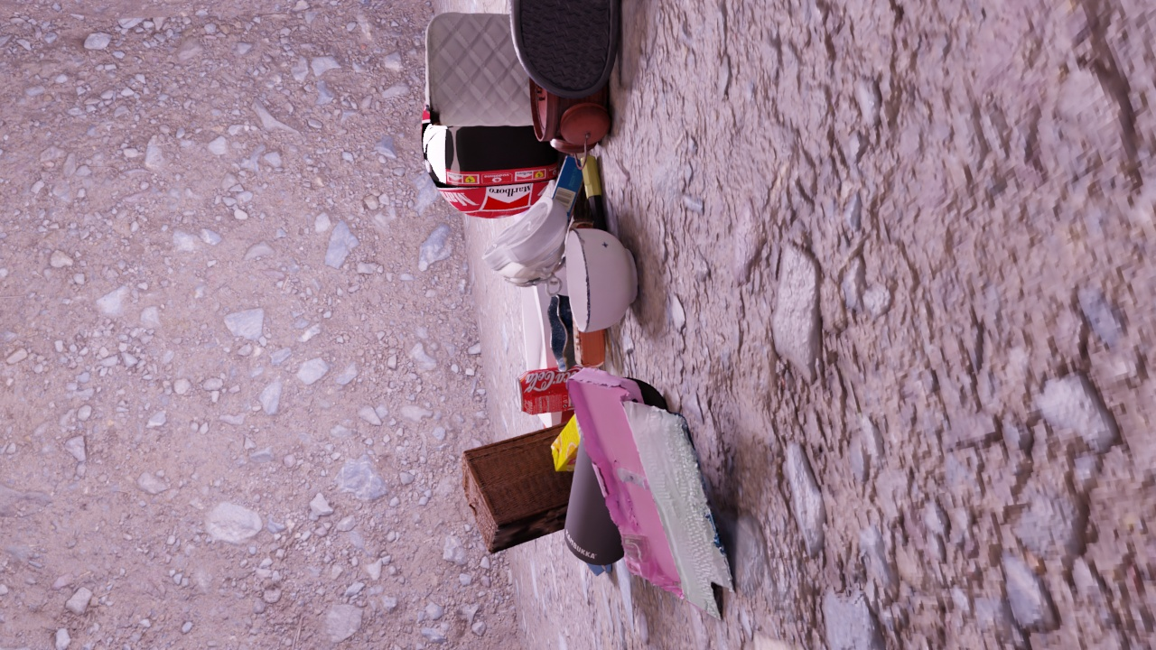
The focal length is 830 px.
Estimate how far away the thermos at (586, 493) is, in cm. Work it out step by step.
Edges: (643, 382), (588, 568)
Physical size across the view: about 21.3 cm
Size in the image = sqrt((643 - 588)^2 + (568 - 382)^2) = 194 px
Distance from the camera = focal length * physical size / size in the image = 830 * 21.3 / 194 = 91.1 cm
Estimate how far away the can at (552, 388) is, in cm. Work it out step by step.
Edges: (521, 410), (578, 369)
Physical size across the view: about 10.1 cm
Size in the image = sqrt((578 - 521)^2 + (410 - 369)^2) = 70 px
Distance from the camera = focal length * physical size / size in the image = 830 * 10.1 / 70 = 119.8 cm
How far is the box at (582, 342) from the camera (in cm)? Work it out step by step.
Edges: (586, 221), (590, 367)
Physical size across the view: about 18.4 cm
Size in the image = sqrt((590 - 586)^2 + (367 - 221)^2) = 146 px
Distance from the camera = focal length * physical size / size in the image = 830 * 18.4 / 146 = 104.6 cm
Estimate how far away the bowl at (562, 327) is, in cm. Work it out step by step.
Edges: (558, 294), (565, 369)
Physical size across the view: about 10.3 cm
Size in the image = sqrt((565 - 558)^2 + (369 - 294)^2) = 75 px
Distance from the camera = focal length * physical size / size in the image = 830 * 10.3 / 75 = 114.0 cm
